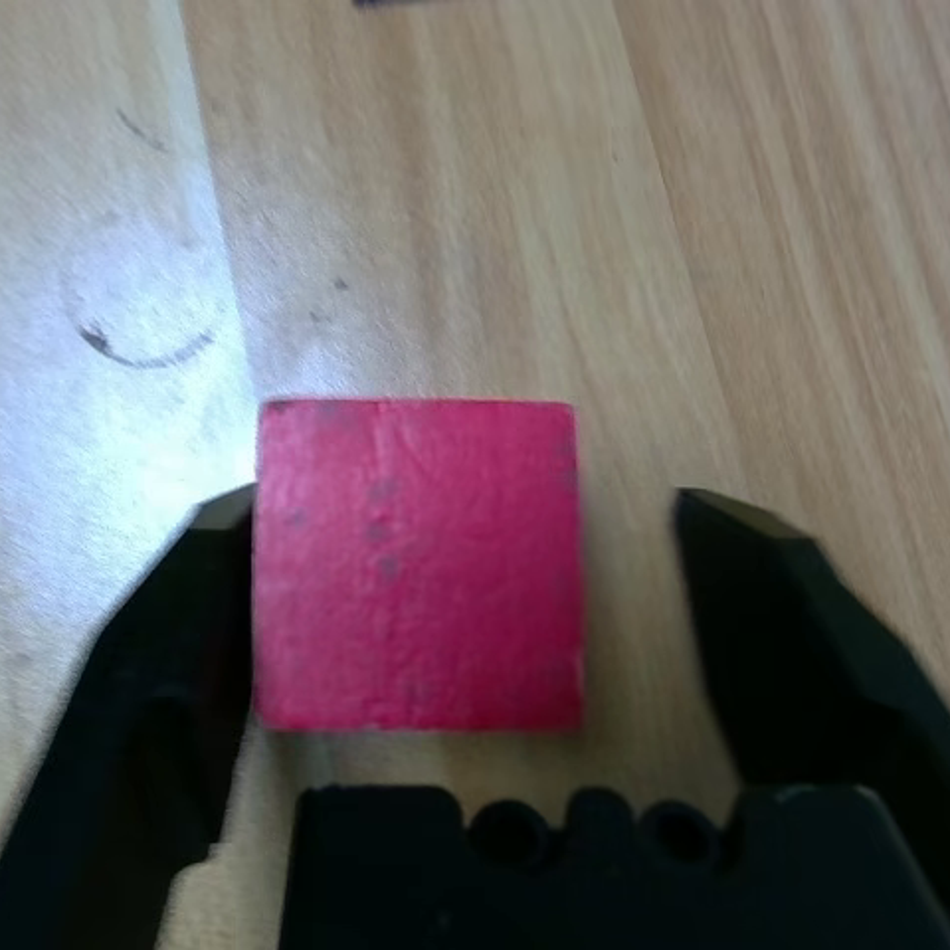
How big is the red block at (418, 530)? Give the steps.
Actual size ~ 4.0 cm
Endpoints: (418, 400), (418, 729)
Apparent size = 729 - 400 = 329 px
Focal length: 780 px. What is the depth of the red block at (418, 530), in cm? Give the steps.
Distance from the camera = focal length * actual size / apparent size = 780 * 4.0 / 329 = 9.5 cm
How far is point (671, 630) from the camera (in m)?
0.131
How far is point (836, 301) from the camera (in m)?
0.139
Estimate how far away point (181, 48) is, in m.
0.146
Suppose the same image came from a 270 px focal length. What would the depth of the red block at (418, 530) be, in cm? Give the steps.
Distance from the camera = focal length * actual size / apparent size = 270 * 4.0 / 329 = 3.3 cm
